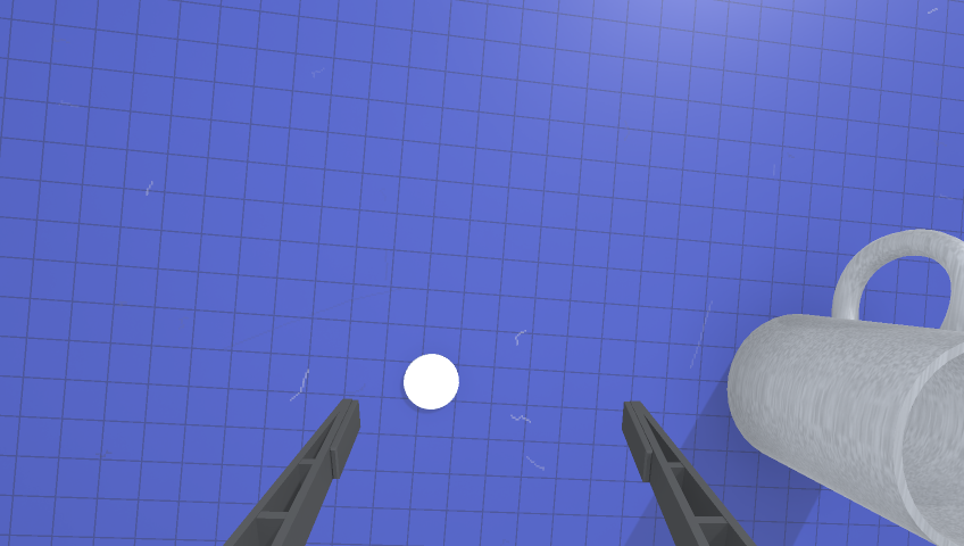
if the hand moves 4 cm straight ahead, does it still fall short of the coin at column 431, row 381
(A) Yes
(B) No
A
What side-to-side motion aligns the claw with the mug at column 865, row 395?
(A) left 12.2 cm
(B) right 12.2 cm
B
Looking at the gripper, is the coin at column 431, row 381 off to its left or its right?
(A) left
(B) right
A
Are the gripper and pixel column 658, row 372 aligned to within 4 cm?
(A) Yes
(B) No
B
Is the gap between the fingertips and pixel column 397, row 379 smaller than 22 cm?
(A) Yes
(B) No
A
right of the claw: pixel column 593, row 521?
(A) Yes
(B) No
A
